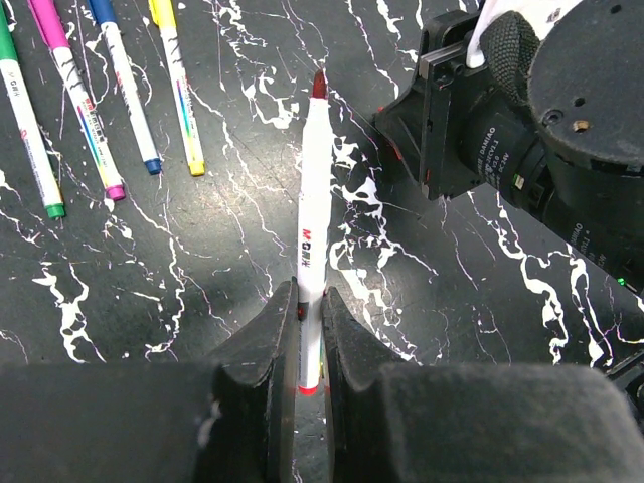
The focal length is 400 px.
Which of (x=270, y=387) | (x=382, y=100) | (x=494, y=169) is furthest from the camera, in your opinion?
(x=382, y=100)

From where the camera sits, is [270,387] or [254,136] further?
[254,136]

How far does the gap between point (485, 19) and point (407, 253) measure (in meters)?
0.175

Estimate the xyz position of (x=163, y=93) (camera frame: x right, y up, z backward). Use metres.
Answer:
(-0.104, 0.103, -0.269)

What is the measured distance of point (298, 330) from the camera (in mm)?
146

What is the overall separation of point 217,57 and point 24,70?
0.122 m

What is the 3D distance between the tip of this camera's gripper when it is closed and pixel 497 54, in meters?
0.132

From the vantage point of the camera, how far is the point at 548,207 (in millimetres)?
166

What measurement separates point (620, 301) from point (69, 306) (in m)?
0.452

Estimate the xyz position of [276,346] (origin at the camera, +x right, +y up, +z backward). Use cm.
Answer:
(-0.9, -2.3, -8.8)

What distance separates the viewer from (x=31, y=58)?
251mm

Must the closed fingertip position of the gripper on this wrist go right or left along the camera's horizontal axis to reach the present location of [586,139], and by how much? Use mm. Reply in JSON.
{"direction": "right", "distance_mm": 67}

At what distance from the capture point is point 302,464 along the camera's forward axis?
28.9cm

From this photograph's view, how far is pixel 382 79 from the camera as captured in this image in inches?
12.06

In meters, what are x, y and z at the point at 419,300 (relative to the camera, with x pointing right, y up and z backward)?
(0.082, -0.044, -0.312)

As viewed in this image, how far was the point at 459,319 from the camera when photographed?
32.0cm

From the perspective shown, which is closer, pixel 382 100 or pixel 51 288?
pixel 51 288

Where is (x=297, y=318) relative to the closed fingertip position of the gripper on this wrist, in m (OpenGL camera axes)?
(-0.004, -0.008, 0.008)

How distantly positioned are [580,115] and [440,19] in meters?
0.117

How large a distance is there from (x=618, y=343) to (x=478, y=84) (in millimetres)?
315

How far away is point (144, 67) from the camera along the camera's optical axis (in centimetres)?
26.6

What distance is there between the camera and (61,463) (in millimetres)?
29

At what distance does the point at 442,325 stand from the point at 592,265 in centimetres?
15.9

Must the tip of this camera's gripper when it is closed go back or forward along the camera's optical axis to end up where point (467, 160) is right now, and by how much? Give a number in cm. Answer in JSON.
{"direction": "forward", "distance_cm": 5.5}

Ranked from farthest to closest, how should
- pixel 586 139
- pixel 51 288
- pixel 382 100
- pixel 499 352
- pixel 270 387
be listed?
pixel 499 352, pixel 382 100, pixel 51 288, pixel 586 139, pixel 270 387

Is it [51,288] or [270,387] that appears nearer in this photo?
[270,387]

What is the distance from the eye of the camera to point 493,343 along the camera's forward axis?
1.073ft
